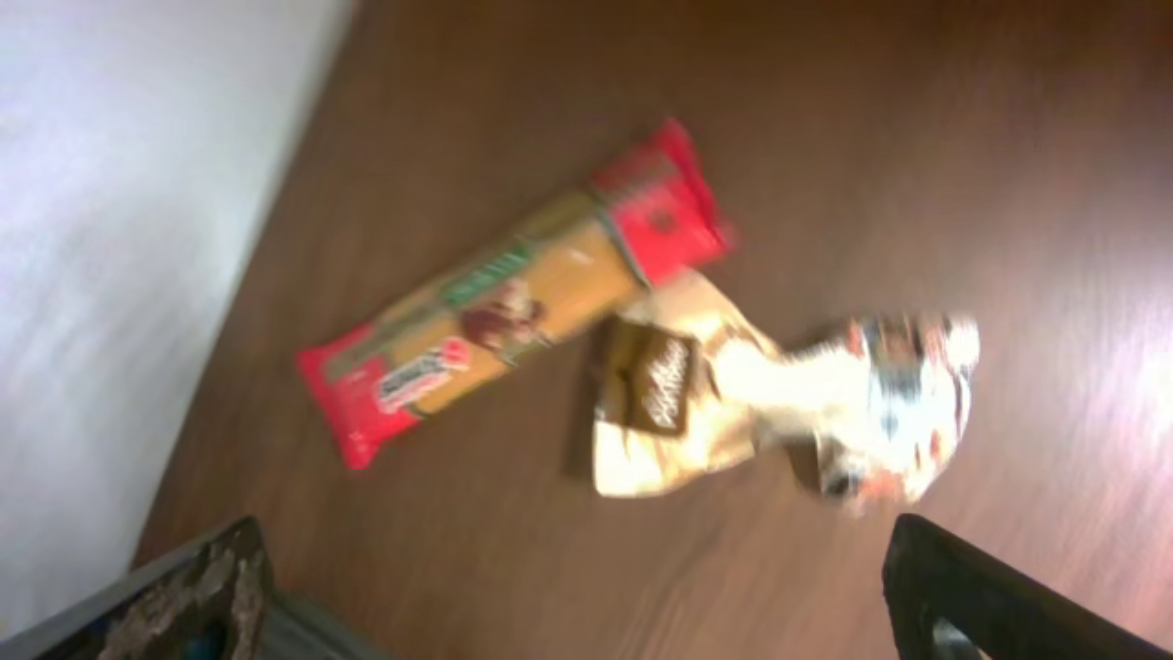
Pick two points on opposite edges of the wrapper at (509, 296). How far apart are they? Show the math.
Actual size: about 30.6 cm
Edges: (322, 408), (702, 183)
Size in pixels = sqrt((702 - 322)^2 + (408 - 183)^2) = 442 px
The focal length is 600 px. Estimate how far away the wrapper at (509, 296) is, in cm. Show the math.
Distance from the camera = focal length * actual size / size in pixels = 600 * 30.6 / 442 = 41.5 cm
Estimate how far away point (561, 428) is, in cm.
41.8
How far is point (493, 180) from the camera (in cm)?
43.5
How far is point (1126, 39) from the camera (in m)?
0.348
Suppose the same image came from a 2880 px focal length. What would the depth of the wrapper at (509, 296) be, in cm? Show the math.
Distance from the camera = focal length * actual size / size in pixels = 2880 * 30.6 / 442 = 199.4 cm
